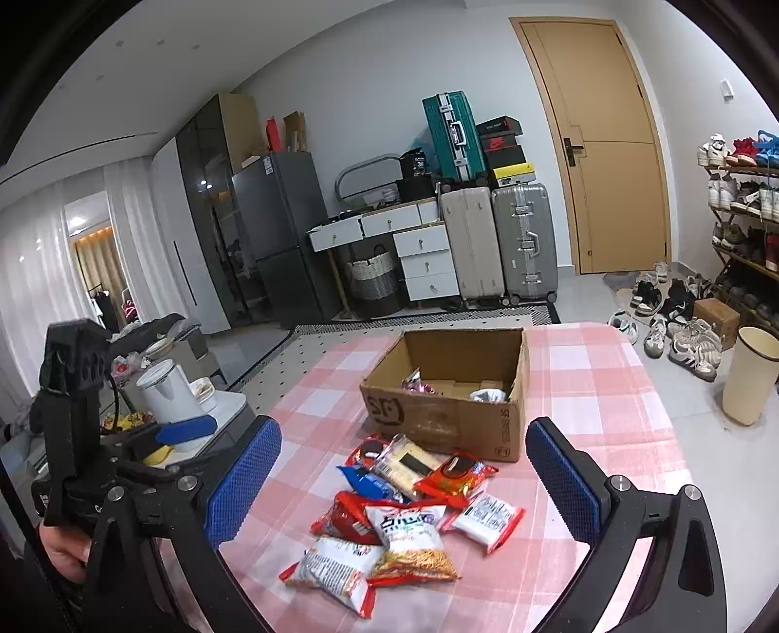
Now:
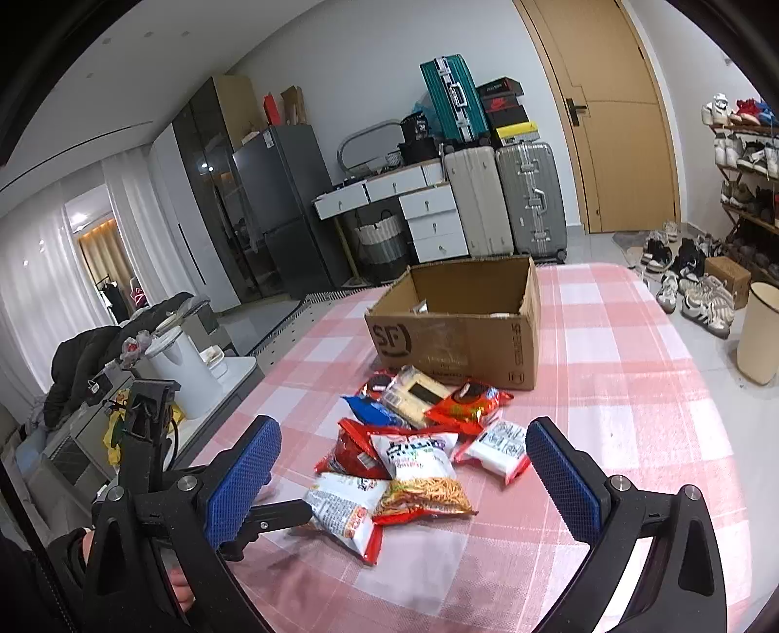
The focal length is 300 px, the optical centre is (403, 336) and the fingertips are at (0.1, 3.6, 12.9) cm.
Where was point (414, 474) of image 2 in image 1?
[405, 546]
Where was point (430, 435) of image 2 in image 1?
[420, 509]
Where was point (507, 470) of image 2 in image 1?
[489, 542]
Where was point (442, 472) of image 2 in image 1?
[431, 543]
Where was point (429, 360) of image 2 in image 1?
[420, 429]
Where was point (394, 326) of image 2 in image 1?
[388, 399]
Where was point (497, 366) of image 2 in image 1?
[485, 439]
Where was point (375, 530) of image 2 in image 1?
[369, 591]
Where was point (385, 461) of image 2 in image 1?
[379, 532]
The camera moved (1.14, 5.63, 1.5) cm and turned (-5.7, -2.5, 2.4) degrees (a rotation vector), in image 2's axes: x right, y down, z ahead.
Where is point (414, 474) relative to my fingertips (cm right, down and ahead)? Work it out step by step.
Match in image 1: (405, 546)
Lens distortion: too large to triangulate
Depth: about 22.8 cm
Right of the camera: about 0.9 cm
Down from the camera: about 11.3 cm
Offset = (right, down, depth) - fingertips = (0.9, 11.3, 22.8) - (0.1, 3.6, 12.9) = (0.8, 7.7, 9.9) cm
Between the fingers? no
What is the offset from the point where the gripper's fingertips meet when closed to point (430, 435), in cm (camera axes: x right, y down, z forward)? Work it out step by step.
Match in image 1: (420, 509)
Lens distortion: too large to triangulate
Depth: about 27.7 cm
Right of the camera: about 2.6 cm
Down from the camera: about 9.5 cm
Offset = (right, down, depth) - fingertips = (2.6, 9.5, 27.7) - (0.1, 3.6, 12.9) = (2.5, 5.9, 14.8) cm
Between the fingers? no
